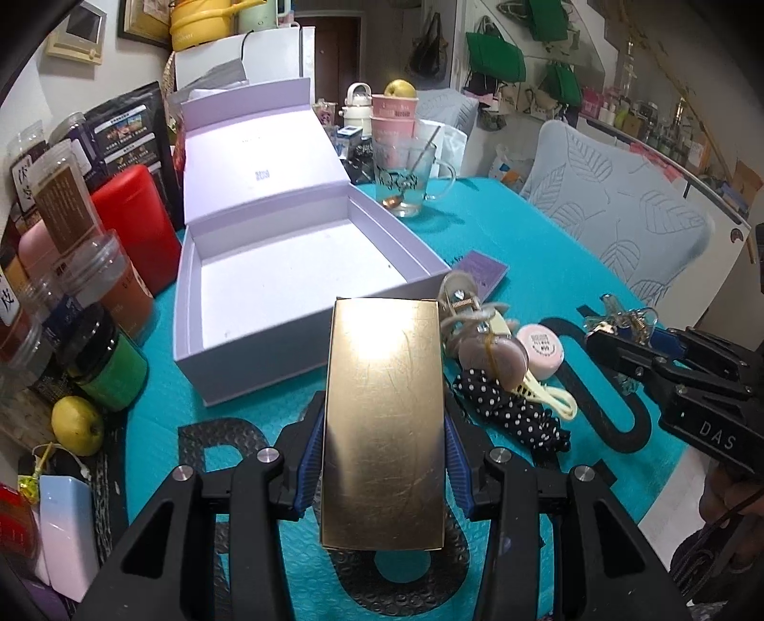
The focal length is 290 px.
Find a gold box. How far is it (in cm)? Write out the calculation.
Location: (385, 425)
Endpoints: (324, 424), (444, 425)
Size in the image = sqrt((444 - 324)^2 + (425 - 424)^2) = 120 px
Physical size ≈ 4.3 cm
Depth = focal length * physical size / size in the image = 290 * 4.3 / 120 = 10.4 cm
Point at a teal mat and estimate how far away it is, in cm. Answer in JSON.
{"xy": [525, 239], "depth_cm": 38.6}
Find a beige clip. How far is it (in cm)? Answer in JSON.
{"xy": [466, 306], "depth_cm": 21.4}
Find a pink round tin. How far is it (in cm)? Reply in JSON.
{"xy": [542, 347], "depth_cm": 22.4}
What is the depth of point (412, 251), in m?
0.275
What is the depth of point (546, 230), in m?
0.412
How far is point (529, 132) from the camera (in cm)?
174.4
